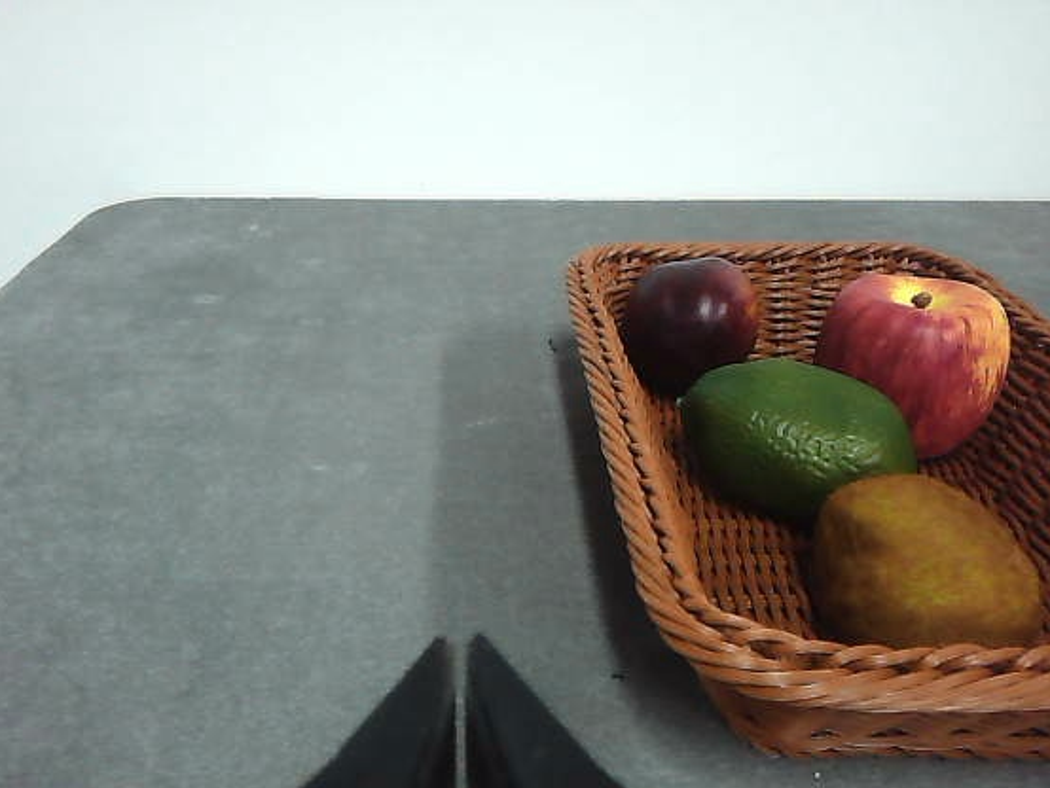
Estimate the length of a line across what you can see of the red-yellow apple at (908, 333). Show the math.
Physical size ≈ 7.0 cm
Opposite edges: (851, 282), (990, 406)
Apparent size = √((990 - 851)² + (406 - 282)²) = 186 px
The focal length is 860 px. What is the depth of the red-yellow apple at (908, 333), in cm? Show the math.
Distance from the camera = focal length · physical size / apparent size = 860 · 7.0 / 186 = 32.4 cm
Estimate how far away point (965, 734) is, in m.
0.23
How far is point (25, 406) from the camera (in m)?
0.42
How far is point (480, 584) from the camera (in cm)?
31.1
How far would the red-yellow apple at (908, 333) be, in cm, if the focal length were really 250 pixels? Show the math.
Distance from the camera = focal length · physical size / apparent size = 250 · 7.0 / 186 = 9.4 cm
